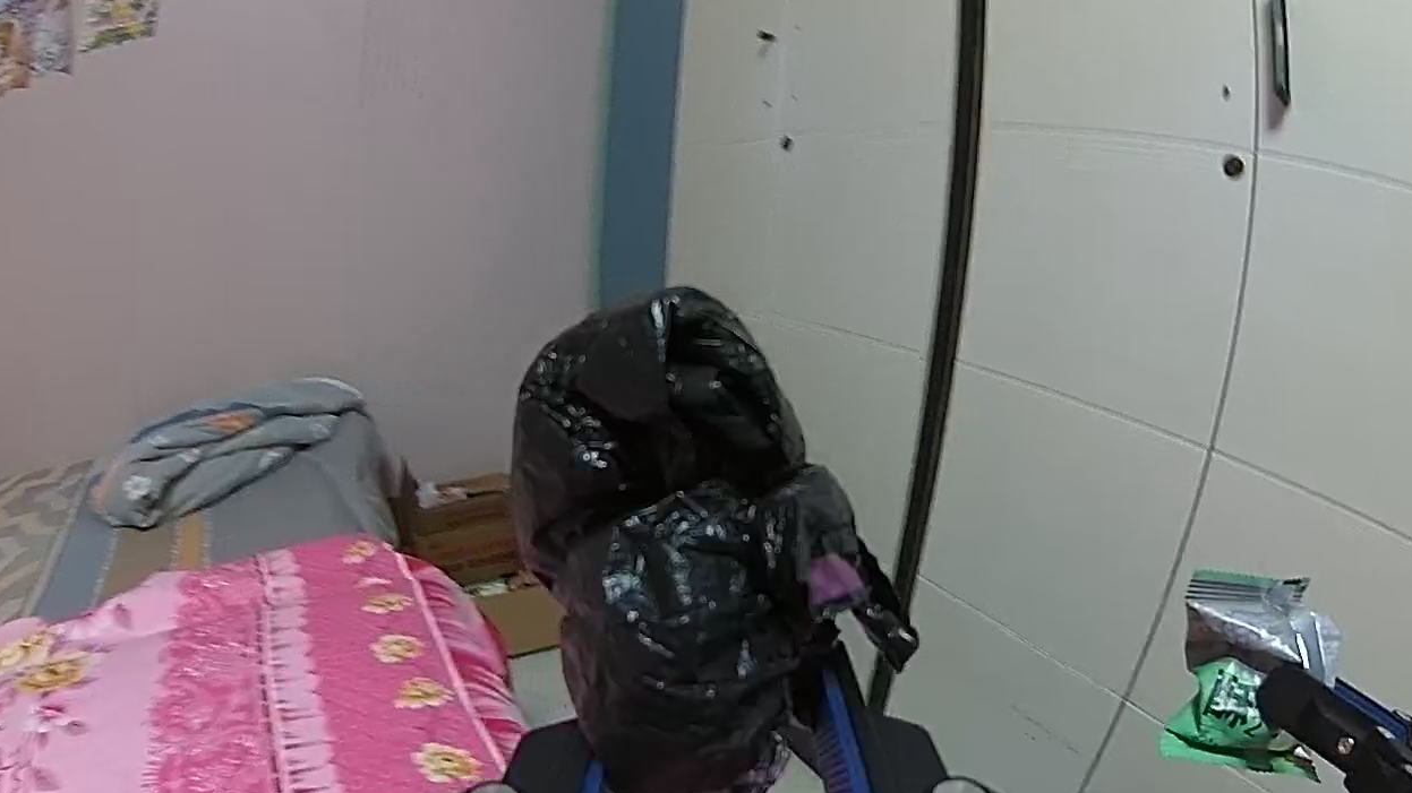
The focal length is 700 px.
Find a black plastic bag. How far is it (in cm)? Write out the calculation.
Position in the image: (698, 558)
Edges: (565, 616), (837, 483)
Size in the image = sqrt((837 - 565)^2 + (616 - 483)^2) = 303 px
Actual size ≈ 4.1 cm
Distance = focal length * actual size / size in the image = 700 * 4.1 / 303 = 9.5 cm
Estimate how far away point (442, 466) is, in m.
1.712
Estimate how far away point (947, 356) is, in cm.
87.1
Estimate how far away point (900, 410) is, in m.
0.959
